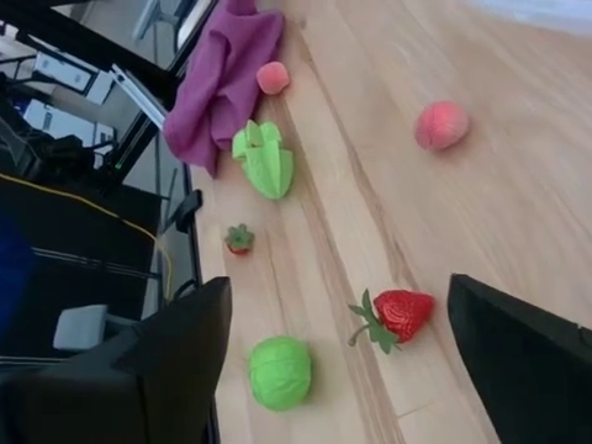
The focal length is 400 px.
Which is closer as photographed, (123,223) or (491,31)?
(491,31)

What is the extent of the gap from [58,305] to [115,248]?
1.446 ft

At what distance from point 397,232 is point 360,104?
122 millimetres

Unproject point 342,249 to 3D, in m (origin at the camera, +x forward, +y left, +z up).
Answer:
(0.306, -0.035, -0.021)

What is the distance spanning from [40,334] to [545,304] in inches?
89.43

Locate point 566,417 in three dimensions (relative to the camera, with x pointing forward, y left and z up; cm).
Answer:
(6.4, -4.4, -3.2)

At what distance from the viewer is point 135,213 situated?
2517 millimetres

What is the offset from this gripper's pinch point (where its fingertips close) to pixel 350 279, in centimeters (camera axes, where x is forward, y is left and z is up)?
(18.2, -2.8, -2.3)

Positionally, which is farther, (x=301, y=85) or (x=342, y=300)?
(x=301, y=85)

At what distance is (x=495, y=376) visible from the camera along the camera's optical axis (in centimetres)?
8.3

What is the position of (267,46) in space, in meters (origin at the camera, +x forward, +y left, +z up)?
(0.438, 0.032, 0.193)

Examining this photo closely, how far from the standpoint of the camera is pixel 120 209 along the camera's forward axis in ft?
8.052

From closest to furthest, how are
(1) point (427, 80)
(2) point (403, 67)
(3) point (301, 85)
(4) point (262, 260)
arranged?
(1) point (427, 80) < (2) point (403, 67) < (4) point (262, 260) < (3) point (301, 85)

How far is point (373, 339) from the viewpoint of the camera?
25.0 cm

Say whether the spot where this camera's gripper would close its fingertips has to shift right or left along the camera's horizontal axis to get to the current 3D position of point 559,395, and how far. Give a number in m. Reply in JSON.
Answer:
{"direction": "right", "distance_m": 0.032}

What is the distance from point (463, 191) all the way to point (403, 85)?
10.5 cm

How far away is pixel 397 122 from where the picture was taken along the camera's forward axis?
0.978ft

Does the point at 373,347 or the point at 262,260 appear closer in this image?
the point at 373,347

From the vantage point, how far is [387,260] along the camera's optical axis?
272 millimetres

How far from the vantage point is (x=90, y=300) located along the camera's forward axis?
2.156m

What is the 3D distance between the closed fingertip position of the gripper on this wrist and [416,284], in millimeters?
158

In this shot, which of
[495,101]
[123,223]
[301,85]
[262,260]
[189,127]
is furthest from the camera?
[123,223]

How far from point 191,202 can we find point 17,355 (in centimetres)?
189.1

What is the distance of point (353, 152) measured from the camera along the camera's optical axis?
1.067 feet

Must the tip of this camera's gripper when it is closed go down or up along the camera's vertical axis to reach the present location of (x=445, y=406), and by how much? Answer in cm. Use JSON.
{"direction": "down", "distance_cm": 8.3}

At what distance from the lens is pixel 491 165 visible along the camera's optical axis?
0.236 m
